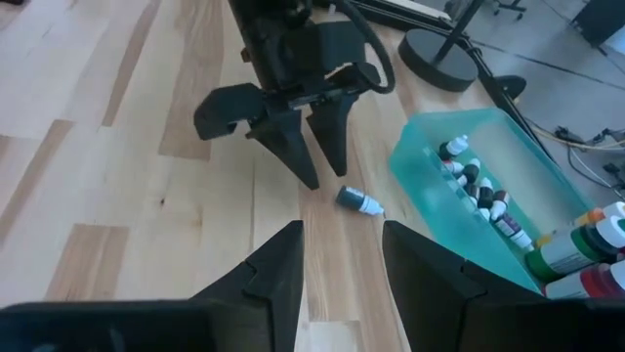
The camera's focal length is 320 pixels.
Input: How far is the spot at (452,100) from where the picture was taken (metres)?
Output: The camera is separated from the spot at (452,100) by 0.54 m.
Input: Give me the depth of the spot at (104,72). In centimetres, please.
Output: In camera coordinates, the spot at (104,72) has a depth of 33 cm.
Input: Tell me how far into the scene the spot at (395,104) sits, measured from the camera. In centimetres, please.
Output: The distance from the camera to the spot at (395,104) is 48 cm.
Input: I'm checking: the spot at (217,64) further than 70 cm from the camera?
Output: No
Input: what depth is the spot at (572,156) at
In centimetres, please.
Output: In this image, the depth of the spot at (572,156) is roughly 241 cm.
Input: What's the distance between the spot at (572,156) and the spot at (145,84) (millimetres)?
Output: As the crow flies, the spot at (572,156) to the spot at (145,84) is 3001 mm.
